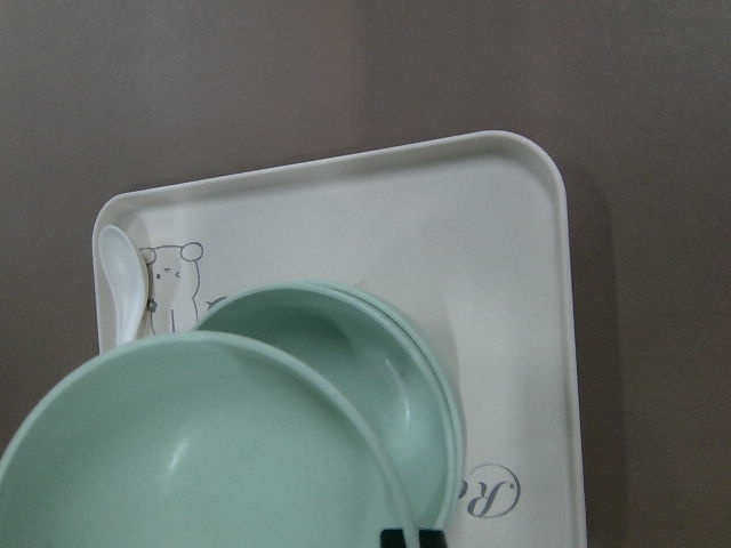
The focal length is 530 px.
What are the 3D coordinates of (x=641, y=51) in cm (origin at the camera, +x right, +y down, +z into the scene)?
(11.6, -9.3, 22.2)

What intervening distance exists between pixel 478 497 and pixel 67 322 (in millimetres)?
318

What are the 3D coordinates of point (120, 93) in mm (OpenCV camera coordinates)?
(-169, -123, 362)

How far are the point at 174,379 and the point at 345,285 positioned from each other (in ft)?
0.361

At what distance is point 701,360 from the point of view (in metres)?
0.216

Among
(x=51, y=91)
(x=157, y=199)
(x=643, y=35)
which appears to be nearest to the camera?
(x=643, y=35)

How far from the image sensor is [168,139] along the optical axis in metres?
0.344

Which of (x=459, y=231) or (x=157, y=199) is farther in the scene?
(x=157, y=199)

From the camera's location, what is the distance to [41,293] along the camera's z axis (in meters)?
0.409

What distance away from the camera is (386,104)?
0.274m

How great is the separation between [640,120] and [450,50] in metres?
0.094

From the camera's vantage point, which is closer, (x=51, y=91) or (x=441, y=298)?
(x=441, y=298)

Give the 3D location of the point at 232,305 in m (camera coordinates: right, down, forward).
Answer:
(-0.071, 0.017, 0.279)

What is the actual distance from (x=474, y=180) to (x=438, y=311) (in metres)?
0.066

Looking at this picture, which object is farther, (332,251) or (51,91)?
(51,91)

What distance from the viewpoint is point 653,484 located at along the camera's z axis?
0.225 meters

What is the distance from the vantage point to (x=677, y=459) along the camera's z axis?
0.221 m

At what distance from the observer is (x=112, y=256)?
1.130 feet

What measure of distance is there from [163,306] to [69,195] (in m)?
0.124

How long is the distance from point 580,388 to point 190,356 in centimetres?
16.8

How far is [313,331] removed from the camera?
0.272 metres

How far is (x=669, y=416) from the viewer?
8.73 inches

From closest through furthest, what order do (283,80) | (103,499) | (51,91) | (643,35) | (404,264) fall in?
(103,499)
(643,35)
(404,264)
(283,80)
(51,91)
